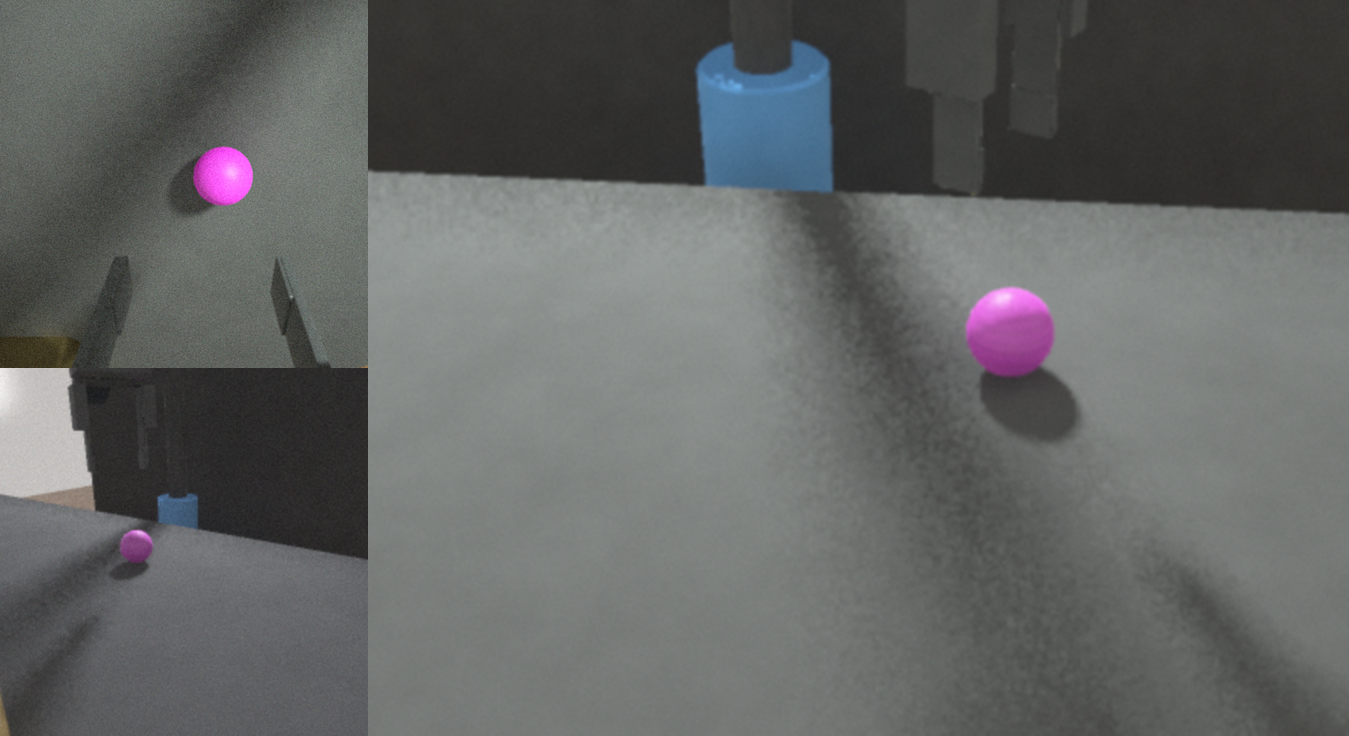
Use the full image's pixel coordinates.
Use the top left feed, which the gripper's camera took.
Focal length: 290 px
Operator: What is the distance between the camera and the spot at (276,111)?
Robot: 206 millimeters
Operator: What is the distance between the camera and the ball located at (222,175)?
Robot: 190 millimeters
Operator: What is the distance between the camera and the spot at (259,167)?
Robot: 229 millimeters
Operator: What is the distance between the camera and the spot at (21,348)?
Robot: 342 millimeters
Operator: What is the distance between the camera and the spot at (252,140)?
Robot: 218 millimeters
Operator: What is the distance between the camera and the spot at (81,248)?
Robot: 282 millimeters
